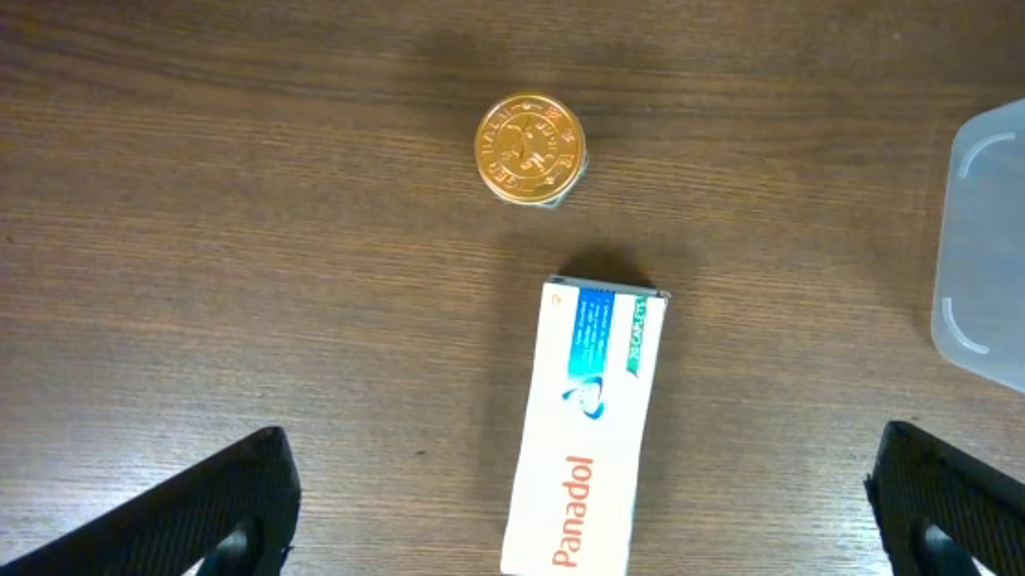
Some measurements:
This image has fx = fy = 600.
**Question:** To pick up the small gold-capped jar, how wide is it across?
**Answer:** A gripper closing on the small gold-capped jar needs an opening of about 4.0 centimetres.

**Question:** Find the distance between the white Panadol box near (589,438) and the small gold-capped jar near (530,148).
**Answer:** The white Panadol box and the small gold-capped jar are 11.3 centimetres apart.

